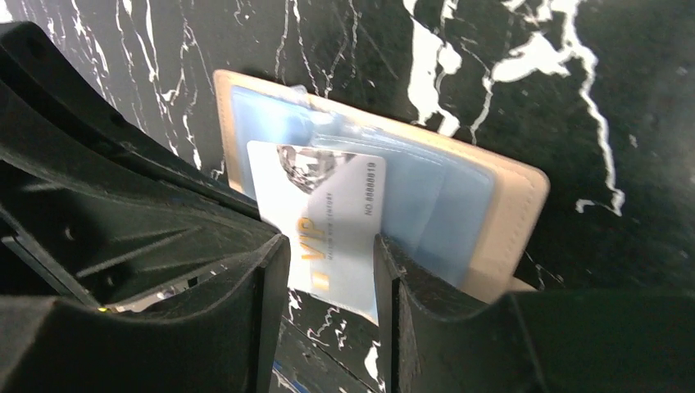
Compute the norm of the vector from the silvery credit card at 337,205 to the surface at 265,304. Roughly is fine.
57mm
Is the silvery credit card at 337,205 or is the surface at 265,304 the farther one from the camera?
the silvery credit card at 337,205
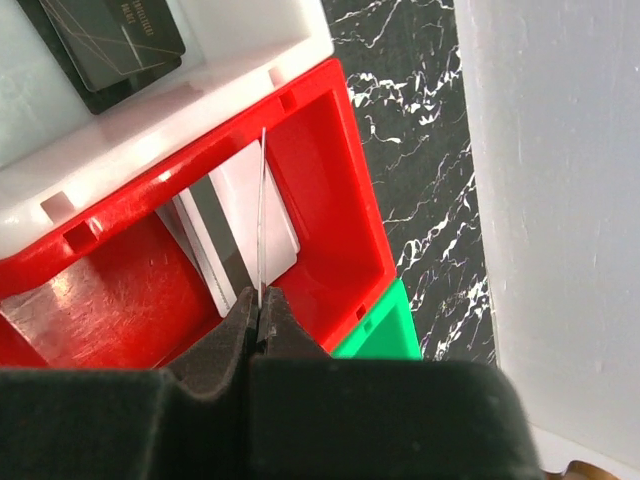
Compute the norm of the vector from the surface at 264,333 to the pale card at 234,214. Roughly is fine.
134mm
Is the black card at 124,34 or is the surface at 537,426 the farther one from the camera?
the surface at 537,426
